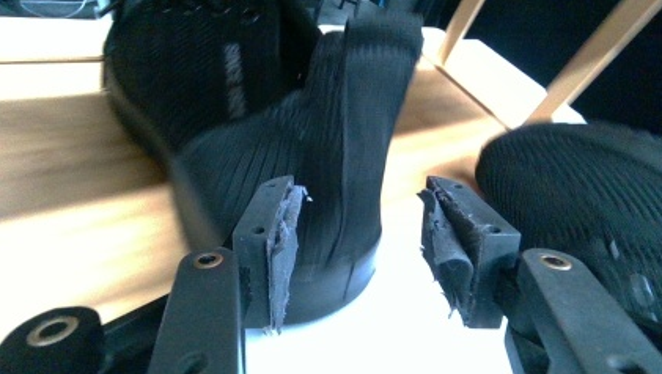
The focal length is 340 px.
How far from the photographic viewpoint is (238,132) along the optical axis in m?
0.150

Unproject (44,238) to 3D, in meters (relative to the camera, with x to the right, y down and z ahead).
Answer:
(-0.132, 0.024, 0.157)

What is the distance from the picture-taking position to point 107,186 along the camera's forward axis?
183 millimetres

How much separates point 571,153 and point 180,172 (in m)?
0.216

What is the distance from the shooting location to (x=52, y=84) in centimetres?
22.1

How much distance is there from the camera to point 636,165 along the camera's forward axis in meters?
0.181

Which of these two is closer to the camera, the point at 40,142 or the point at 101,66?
the point at 40,142

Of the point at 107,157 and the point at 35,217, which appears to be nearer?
the point at 35,217

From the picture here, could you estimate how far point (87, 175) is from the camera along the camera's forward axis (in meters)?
0.184

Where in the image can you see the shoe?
(312,131)

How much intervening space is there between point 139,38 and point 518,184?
0.240m

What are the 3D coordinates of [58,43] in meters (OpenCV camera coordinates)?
(-0.200, -0.106, 0.250)

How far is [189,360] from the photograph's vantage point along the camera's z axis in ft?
0.152

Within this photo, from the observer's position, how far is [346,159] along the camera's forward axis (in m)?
0.129

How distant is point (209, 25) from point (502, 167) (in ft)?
0.660

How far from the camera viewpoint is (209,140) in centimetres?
15.1

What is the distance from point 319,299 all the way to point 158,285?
78 millimetres

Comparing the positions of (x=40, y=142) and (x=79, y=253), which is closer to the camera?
(x=79, y=253)
